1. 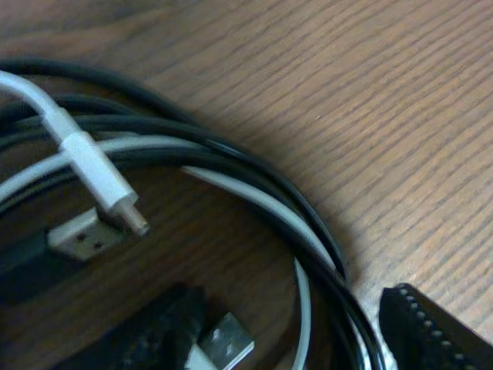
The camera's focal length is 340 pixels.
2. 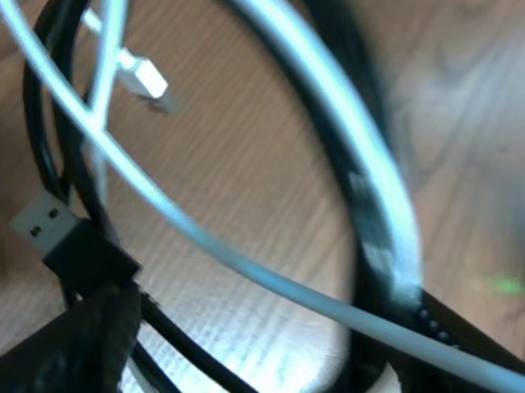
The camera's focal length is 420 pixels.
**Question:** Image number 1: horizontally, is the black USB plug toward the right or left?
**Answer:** Left

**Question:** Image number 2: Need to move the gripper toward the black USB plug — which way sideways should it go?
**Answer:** Left

